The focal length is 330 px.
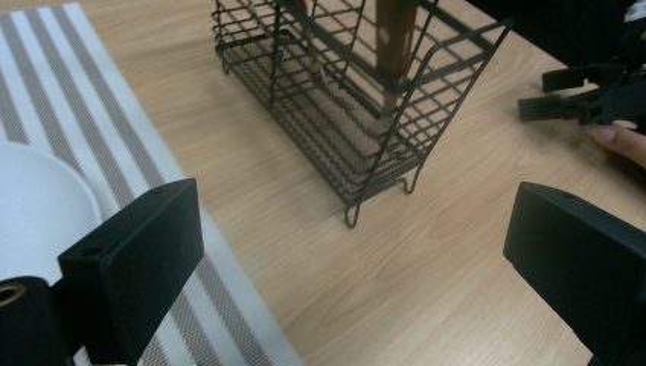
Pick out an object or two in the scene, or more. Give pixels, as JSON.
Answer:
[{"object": "brown wooden handle", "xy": [396, 29]}, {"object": "basket", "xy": [358, 98]}]

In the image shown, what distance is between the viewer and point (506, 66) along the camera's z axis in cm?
42.2

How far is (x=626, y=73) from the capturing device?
298mm

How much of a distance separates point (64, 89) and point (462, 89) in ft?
1.289

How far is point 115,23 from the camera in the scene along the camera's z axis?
0.345 meters

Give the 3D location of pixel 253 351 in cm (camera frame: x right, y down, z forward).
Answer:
(-4.0, 9.8, 19.2)

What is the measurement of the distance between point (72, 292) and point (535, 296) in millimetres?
277

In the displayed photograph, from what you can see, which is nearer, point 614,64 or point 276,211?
point 276,211

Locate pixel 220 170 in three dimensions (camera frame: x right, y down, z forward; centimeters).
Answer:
(-8.1, -1.0, 26.1)

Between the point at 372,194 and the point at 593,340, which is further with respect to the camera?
the point at 372,194

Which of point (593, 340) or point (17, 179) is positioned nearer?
point (593, 340)

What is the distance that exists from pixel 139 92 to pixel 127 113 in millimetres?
29

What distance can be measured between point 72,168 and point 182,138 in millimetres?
79

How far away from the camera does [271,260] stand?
22.5 centimetres

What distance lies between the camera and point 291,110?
31.0cm

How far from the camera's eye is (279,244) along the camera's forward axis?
0.233m

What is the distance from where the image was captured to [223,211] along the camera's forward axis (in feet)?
0.788

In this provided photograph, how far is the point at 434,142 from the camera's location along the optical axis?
0.231m
